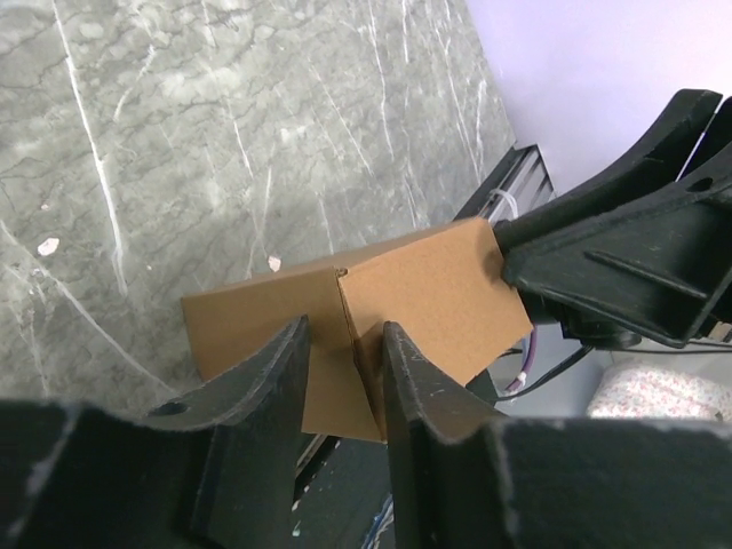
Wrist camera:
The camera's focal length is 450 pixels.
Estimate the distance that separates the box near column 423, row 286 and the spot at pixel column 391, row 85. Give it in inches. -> 9.8
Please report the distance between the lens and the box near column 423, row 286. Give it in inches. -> 6.8
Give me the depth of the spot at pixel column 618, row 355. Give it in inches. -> 26.9
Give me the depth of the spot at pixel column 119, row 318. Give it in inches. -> 7.3
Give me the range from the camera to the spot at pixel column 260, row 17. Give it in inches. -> 10.5
